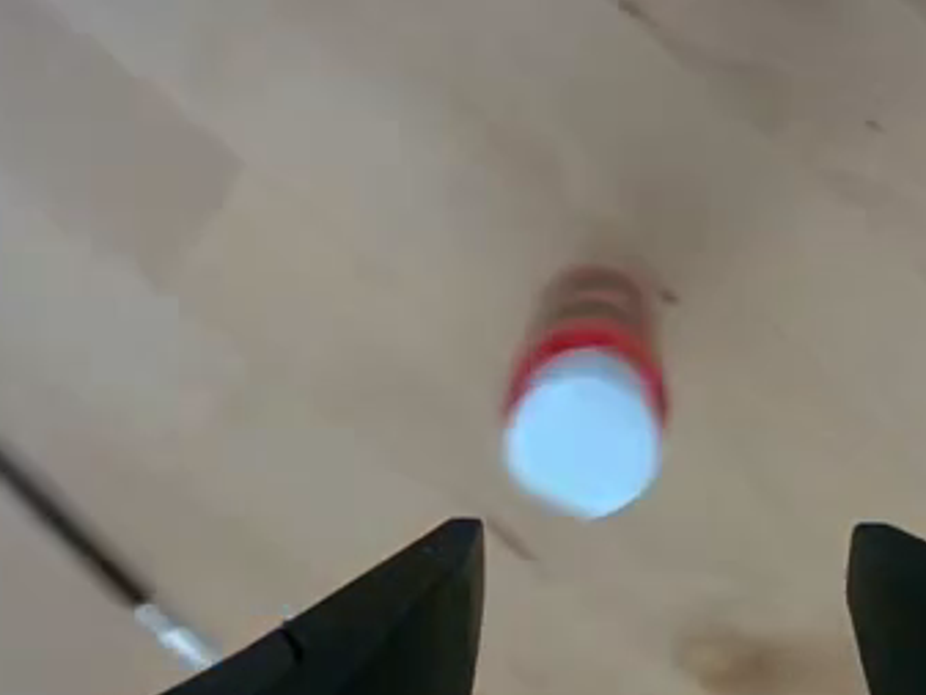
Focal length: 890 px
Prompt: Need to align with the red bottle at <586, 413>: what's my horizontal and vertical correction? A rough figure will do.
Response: Needs 0.01 meters left and 0.00 meters up to point at the red bottle at <586, 413>.

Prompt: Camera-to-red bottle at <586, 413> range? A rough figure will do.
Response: Roughly 0.16 meters from the viewpoint.

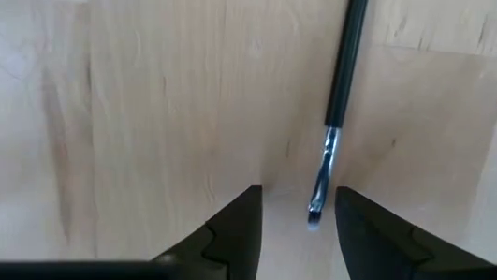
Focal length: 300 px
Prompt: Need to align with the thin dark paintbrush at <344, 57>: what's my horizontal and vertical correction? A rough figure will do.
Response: Needs 0.01 meters right and 0.05 meters up to point at the thin dark paintbrush at <344, 57>.

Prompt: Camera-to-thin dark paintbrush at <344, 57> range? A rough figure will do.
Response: Roughly 0.10 meters from the viewpoint.

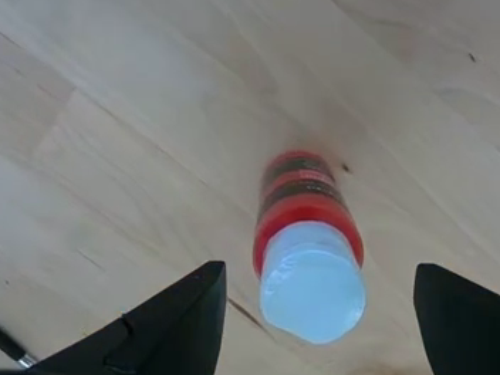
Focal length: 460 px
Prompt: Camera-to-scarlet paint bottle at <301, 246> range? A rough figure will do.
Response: Roughly 0.12 meters from the viewpoint.

